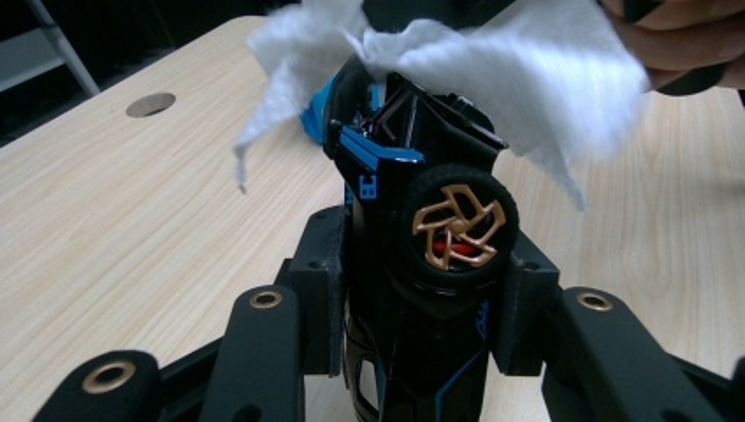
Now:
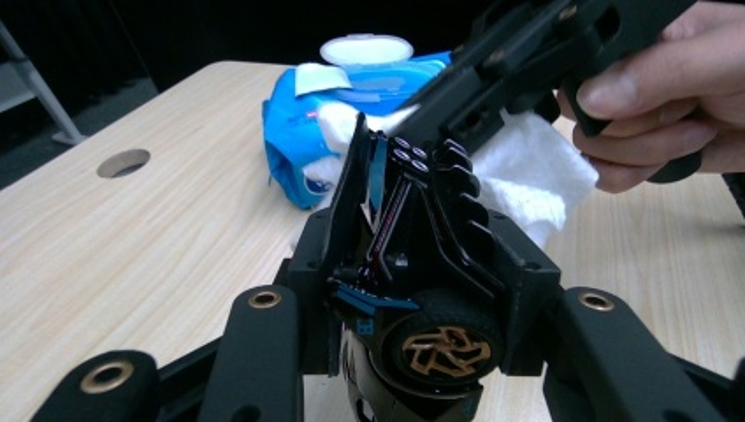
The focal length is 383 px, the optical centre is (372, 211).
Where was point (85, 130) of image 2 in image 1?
hidden
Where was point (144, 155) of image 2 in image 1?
[170, 99]
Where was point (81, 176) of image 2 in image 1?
[111, 115]
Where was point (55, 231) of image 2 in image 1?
[89, 160]
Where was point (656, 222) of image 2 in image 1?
[669, 160]
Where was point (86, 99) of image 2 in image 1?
[112, 68]
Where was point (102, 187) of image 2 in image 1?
[132, 124]
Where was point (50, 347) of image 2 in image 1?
[88, 253]
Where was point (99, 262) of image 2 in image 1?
[129, 187]
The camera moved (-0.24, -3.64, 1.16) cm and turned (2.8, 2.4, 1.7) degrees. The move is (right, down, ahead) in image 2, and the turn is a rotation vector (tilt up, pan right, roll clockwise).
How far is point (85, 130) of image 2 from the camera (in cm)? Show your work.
Same point in image 1: hidden, so can't triangulate
Depth ≈ 178.2 cm
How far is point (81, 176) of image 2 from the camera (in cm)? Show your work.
Same point in image 1: (111, 115)
Lens distortion: small
Without the rotation = (111, 115) rotated by (-2.8, -2.4, -1.7) degrees = (87, 140)
Disparity in y = 140 − 176 = -36 px
Pixels from centre = 140 − 211 = -71 px
Depth = (focal length × move down − pixels from centre × move ahead) / disparity = (383 × (-3.64) − (-71) × 1.16) / (-36) = (-1394.12 − (-82.36)) / (-36) = -1311.76 / (-36) = 36.4 cm
